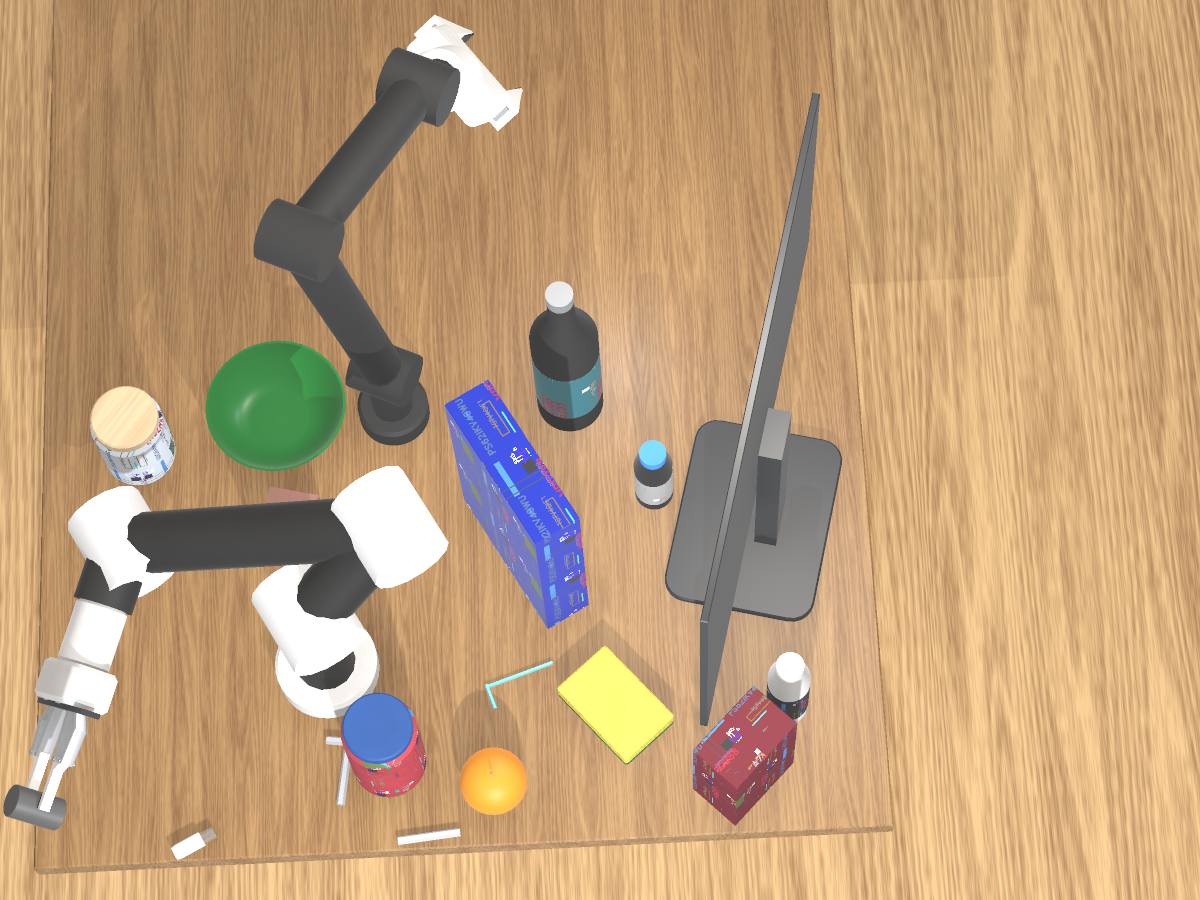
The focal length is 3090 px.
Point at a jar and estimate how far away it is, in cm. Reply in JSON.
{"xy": [383, 744], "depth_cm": 327.0}
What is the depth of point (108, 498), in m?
3.32
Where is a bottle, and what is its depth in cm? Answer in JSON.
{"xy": [789, 685], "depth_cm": 330.4}
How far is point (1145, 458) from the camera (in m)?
4.47
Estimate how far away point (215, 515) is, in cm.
325.8
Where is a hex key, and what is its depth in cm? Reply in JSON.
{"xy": [511, 678], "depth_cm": 343.9}
